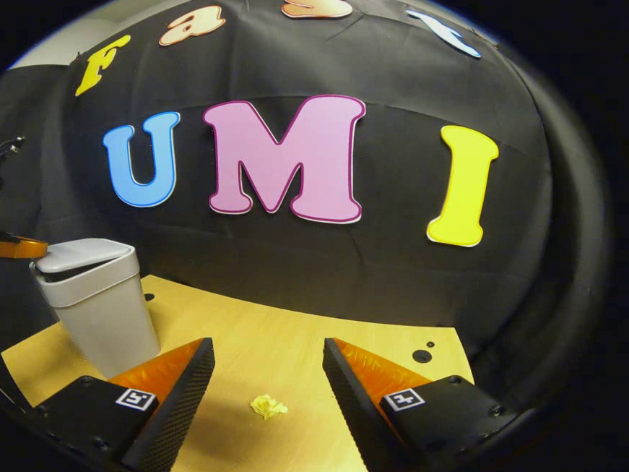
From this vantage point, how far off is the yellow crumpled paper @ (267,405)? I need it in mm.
331 mm
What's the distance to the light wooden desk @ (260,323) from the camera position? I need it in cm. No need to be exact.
59 cm
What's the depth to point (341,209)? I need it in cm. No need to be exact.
53 cm
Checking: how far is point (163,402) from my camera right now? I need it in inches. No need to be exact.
2 in
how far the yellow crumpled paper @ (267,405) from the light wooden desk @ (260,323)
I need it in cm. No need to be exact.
29 cm
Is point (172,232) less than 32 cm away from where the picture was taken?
No
